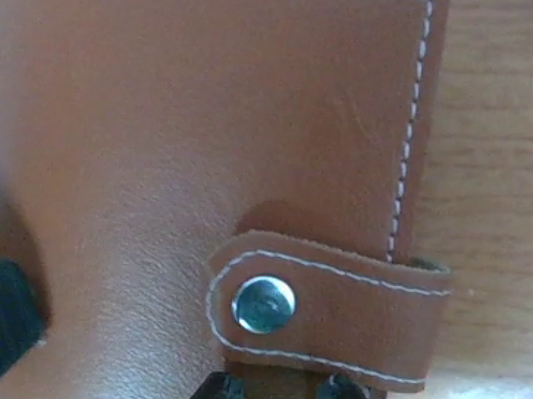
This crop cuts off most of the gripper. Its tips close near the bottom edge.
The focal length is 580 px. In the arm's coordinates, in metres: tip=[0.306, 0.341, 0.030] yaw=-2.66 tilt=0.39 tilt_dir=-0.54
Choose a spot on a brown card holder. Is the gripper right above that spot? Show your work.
Brown card holder: pixel (209, 113)
Where the gripper would land: (288, 390)
Gap right in the picture ≈ -0.012 m
Gap up in the picture ≈ 0.047 m
Picture right, in the arm's axes = (cos(yaw), sin(yaw)) = (cos(-2.66), sin(-2.66)) = (-0.886, -0.463)
Picture up, in the arm's axes = (-sin(yaw), cos(yaw)) = (0.463, -0.886)
Move = gap right × picture right + gap up × picture up = -0.012 × (-0.886, -0.463) + 0.047 × (0.463, -0.886) = (0.032, -0.036) m
New position = tip + move = (0.306, 0.341) + (0.032, -0.036) = (0.338, 0.305) m
Distance to move = √(0.032² + (-0.036)²) = 0.048 m
Lined up (within 0.02 m)? 0.048 ≥ 0.02, so no
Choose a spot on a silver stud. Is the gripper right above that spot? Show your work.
Silver stud: pixel (265, 301)
Where the gripper would land: (288, 390)
Gap right in the picture ≈ -0.003 m
Gap up in the picture ≈ 0.016 m
Picture right, in the arm's axes = (cos(yaw), sin(yaw)) = (cos(-2.66), sin(-2.66)) = (-0.886, -0.463)
Picture up, in the arm's axes = (-sin(yaw), cos(yaw)) = (0.463, -0.886)
Move = gap right × picture right + gap up × picture up = -0.003 × (-0.886, -0.463) + 0.016 × (0.463, -0.886) = (0.010, -0.013) m
New position = tip + move = (0.306, 0.341) + (0.010, -0.013) = (0.316, 0.328) m
Distance to move = √(0.010² + (-0.013)²) = 0.016 m
Lined up (within 0.02 m)? 0.016 < 0.02, so yes
